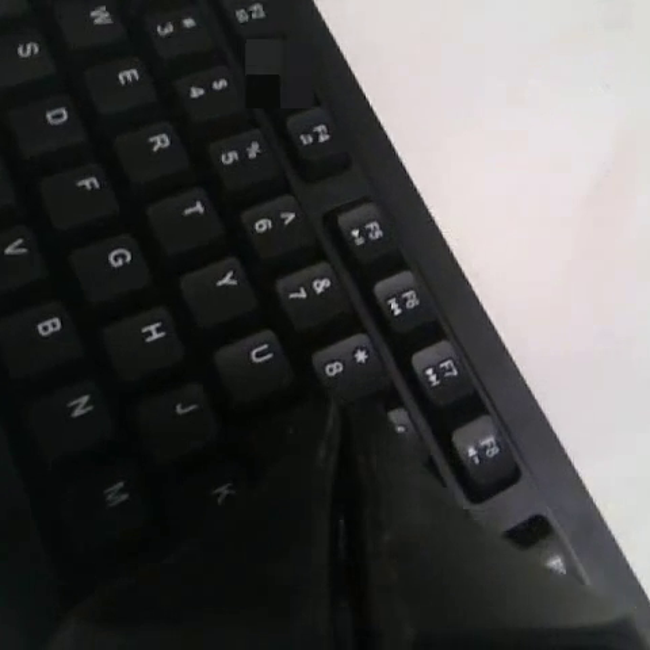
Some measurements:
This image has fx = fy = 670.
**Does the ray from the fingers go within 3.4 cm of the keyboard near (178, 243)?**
no

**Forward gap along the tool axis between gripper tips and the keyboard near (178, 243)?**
46 mm

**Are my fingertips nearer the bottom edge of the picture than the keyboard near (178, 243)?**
yes

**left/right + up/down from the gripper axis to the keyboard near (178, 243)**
36 mm to the left / 32 mm up

